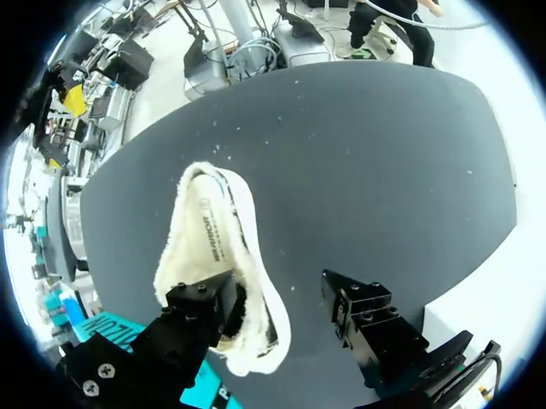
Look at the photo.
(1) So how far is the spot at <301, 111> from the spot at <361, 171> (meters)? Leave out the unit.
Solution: 0.102
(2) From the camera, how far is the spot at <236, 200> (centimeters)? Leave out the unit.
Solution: 17.0
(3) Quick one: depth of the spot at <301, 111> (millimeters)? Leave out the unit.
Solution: 196
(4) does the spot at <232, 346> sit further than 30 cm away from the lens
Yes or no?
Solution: no
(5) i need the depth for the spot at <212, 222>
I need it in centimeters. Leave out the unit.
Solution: 17.6
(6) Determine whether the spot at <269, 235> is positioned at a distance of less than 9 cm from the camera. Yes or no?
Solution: no
